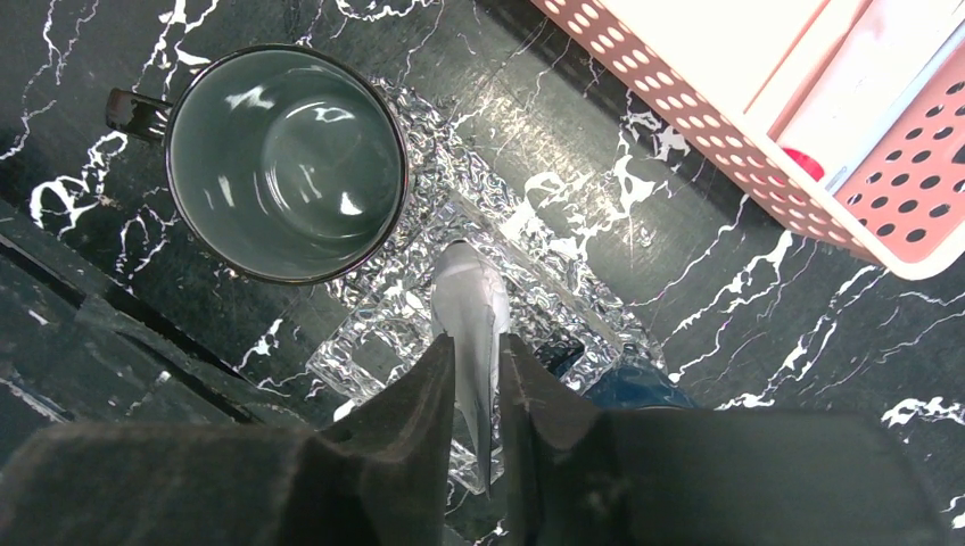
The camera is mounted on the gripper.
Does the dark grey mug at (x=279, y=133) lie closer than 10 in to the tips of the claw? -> Yes
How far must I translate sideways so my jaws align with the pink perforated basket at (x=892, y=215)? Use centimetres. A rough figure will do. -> Probably 21 cm to the right.
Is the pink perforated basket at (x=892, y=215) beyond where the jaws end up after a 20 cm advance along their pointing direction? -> No
